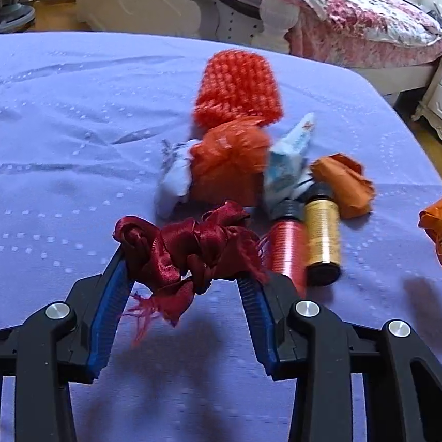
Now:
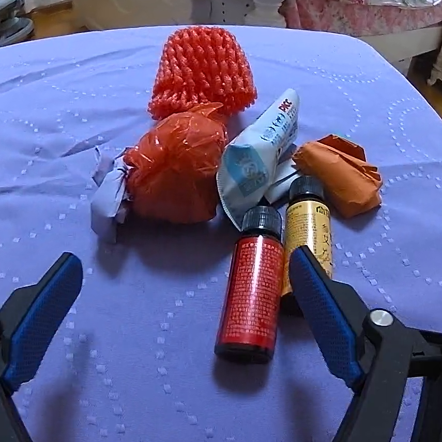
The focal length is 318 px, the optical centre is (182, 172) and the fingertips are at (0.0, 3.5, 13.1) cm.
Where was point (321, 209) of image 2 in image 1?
[333, 207]
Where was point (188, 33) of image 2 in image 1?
[233, 55]
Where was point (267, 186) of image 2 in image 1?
[292, 186]
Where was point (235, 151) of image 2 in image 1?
[274, 156]
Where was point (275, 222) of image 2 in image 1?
[299, 214]
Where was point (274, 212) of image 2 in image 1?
[298, 206]
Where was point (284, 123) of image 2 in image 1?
[307, 140]
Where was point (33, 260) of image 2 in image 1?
[96, 231]
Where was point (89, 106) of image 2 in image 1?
[132, 103]
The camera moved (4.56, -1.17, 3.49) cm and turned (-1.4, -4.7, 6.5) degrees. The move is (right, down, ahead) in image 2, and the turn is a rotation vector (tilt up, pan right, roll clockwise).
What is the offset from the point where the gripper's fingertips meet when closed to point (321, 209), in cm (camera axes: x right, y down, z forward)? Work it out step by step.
In image 1: (333, 207)
Lens distortion: too large to triangulate
Estimated depth: about 14.2 cm
Right of the camera: about 6.7 cm
Down from the camera: about 1.8 cm
From the fingertips = (right, down, depth) - fingertips = (6.7, 1.8, 14.2) - (0.0, 3.5, 13.1) = (6.7, -1.7, 1.1) cm
Would closing now pinch that exact spot? no
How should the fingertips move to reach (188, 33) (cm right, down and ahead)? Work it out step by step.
In image 1: (233, 55)
Lens distortion: significant, but it mostly cancels in the depth
Without the rotation = (233, 55) rotated by (1.4, 4.7, -6.5) degrees = (246, 38)
Shift in x = 246 - 188 = 58 px
Pixels from centre = 246 - 182 = 64 px
Depth = (focal length * move right - pixels from centre * move ahead) / shift = (318 * 4.56 - 64 * 3.49) / 58 = (1450.08 - 223.36) / 58 = 1226.72 / 58 = 21.2 cm
Right of the camera: about 0.4 cm
Down from the camera: about -9.9 cm
From the fingertips = (right, down, depth) - fingertips = (0.4, -9.9, 21.2) - (0.0, 3.5, 13.1) = (0.4, -13.4, 8.1) cm
Would closing now pinch that exact spot? no
